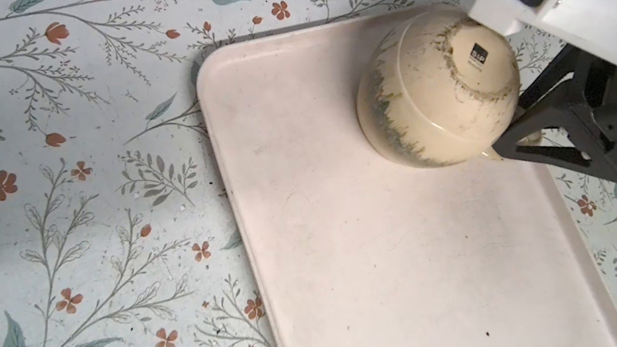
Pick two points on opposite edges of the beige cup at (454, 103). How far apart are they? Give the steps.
Actual size ≈ 9.7 cm
Edge pixels: (374, 53), (501, 133)
Apparent size = √((501 - 374)² + (133 - 53)²) = 150 px
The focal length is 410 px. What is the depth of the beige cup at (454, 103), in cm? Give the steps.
Depth = focal length · actual size / apparent size = 410 · 9.7 / 150 = 26.5 cm
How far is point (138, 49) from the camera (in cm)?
30.3
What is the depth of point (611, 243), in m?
0.361
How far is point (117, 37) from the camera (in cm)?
30.1
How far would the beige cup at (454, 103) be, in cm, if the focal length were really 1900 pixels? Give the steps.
Depth = focal length · actual size / apparent size = 1900 · 9.7 / 150 = 122.9 cm
